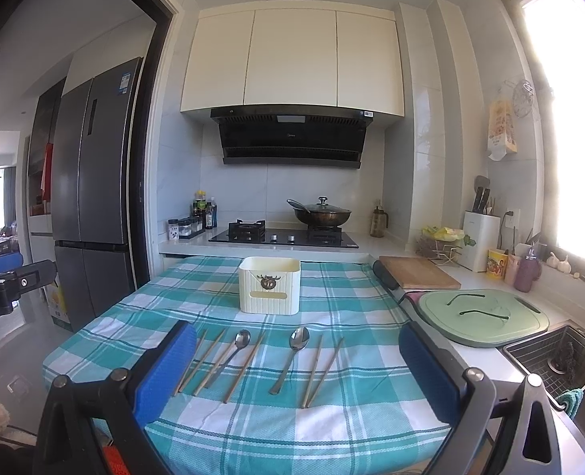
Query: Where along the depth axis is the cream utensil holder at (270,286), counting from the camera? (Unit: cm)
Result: Roughly 61.4 cm.
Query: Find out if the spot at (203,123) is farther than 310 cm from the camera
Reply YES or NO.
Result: NO.
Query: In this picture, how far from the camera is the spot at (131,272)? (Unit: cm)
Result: The camera is 108.0 cm from the spot at (131,272).
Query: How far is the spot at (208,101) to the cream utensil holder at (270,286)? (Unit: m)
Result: Around 1.115 m.
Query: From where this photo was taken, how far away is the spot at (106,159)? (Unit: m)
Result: 0.981 m or so.
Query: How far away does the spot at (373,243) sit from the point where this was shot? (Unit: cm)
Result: About 128.8 cm from the camera.
